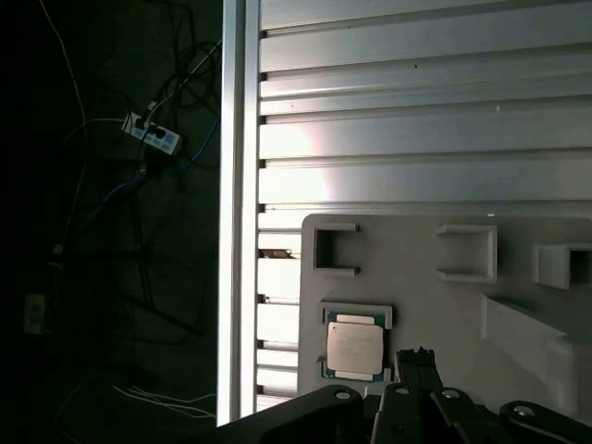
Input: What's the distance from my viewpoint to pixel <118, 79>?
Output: 135.0 centimeters.
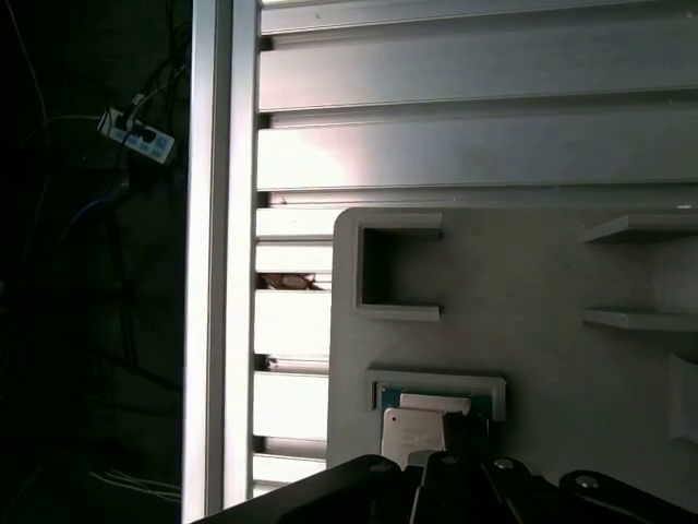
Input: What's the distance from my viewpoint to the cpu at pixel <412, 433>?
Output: 17.5 centimeters.
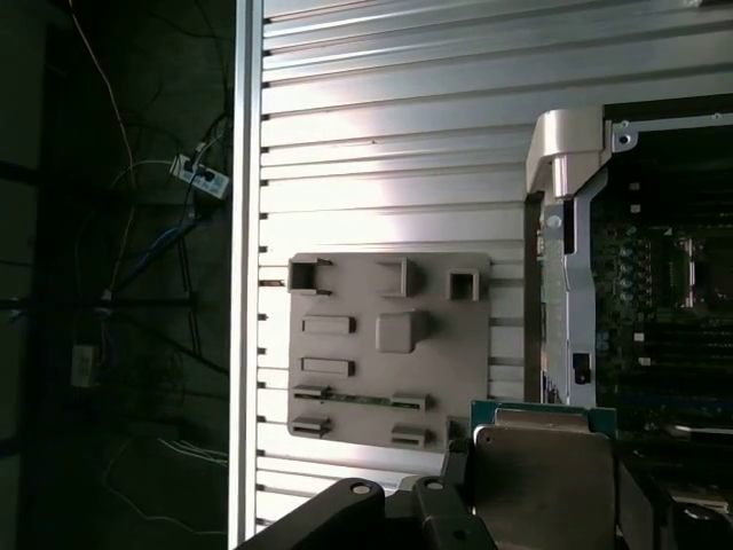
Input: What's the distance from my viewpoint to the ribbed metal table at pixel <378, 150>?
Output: 42.5 centimeters.
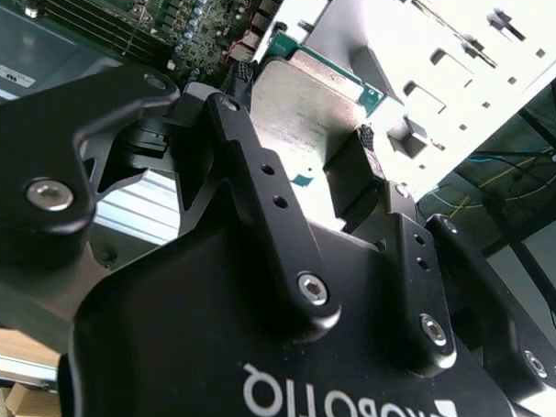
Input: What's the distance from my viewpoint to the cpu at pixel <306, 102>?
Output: 14.4 centimeters.
